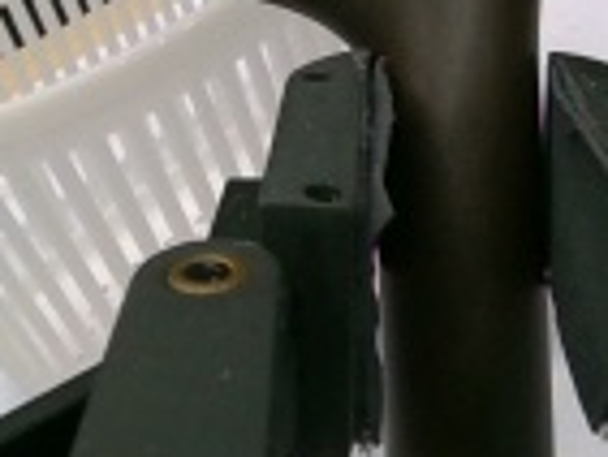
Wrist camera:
* **larger camera distance the surface at (316, 122) or the surface at (252, 316):** the surface at (316, 122)
* **foreground pick, the surface at (592, 347) vs the surface at (153, 191):** the surface at (592, 347)
* **range to the handle at pixel (463, 329):** 9.4 centimeters
* **depth to the surface at (467, 252):** 9.6 centimeters
* **the surface at (286, 278) range from camera:** 7.8 centimeters
